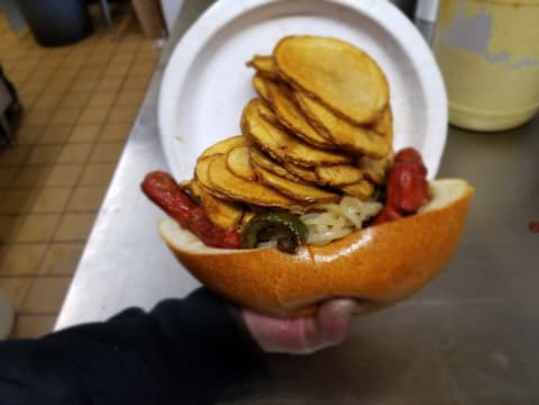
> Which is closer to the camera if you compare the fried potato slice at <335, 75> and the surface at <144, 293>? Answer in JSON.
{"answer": "fried potato slice at <335, 75>"}
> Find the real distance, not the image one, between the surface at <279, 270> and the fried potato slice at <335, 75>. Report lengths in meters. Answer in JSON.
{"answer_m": 0.114}
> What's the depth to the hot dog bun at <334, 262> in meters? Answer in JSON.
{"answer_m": 0.387}
